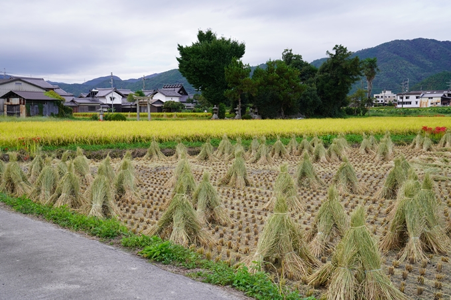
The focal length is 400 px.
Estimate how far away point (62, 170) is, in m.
8.891
